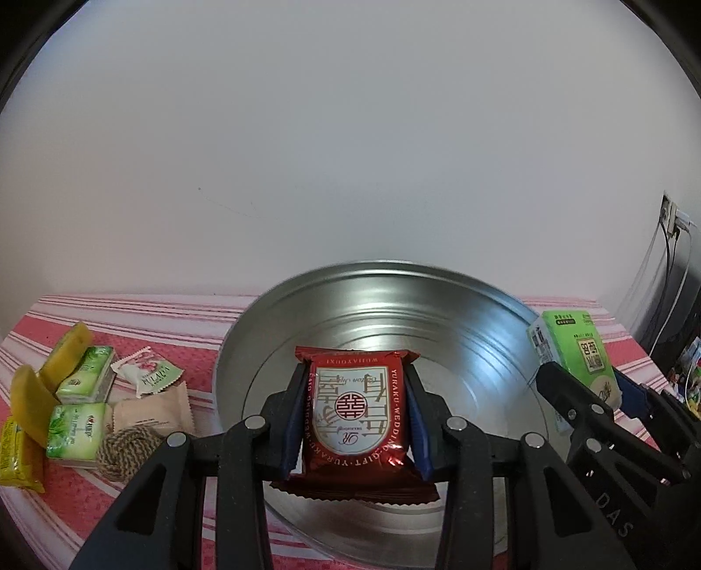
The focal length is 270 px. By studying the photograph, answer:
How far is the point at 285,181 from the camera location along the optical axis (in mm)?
250

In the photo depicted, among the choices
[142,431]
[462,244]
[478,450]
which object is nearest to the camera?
[478,450]

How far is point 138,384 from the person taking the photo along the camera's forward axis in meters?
0.172

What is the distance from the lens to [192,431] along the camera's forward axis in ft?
0.521

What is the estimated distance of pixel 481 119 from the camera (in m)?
0.210

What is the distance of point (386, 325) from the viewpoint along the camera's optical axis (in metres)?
0.250

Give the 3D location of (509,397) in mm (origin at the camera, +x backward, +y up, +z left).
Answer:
(-202, -85, -142)

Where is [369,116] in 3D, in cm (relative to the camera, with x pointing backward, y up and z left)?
(-21.6, 17.7, -1.8)

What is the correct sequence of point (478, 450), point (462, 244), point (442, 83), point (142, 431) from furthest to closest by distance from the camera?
point (462, 244)
point (442, 83)
point (142, 431)
point (478, 450)

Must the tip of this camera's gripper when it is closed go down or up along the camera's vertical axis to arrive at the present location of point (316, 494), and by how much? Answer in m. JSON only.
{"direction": "down", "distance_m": 0.033}

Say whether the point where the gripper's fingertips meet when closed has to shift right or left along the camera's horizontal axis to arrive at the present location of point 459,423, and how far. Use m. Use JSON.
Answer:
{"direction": "right", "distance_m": 0.035}

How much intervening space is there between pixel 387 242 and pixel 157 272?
0.303 m

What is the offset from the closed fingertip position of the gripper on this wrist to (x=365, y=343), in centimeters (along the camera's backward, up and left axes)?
(-11.4, -0.2, -1.3)

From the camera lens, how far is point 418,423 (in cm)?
7.9

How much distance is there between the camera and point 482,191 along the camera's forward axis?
256 millimetres

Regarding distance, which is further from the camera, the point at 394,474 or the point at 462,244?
the point at 462,244

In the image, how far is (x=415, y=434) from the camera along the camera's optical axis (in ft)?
0.263

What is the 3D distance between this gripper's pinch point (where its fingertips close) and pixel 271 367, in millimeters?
86

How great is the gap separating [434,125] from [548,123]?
0.501ft

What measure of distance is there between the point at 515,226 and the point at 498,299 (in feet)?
0.392

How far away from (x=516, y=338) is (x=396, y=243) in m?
0.161

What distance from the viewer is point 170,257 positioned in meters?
0.288

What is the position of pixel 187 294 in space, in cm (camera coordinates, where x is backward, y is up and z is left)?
(-31.9, 1.1, 22.0)

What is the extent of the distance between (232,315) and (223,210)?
12.0 centimetres

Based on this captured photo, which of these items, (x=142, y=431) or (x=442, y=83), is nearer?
(x=142, y=431)

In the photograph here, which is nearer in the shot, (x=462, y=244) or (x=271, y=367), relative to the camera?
(x=271, y=367)

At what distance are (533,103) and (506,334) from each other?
263 mm
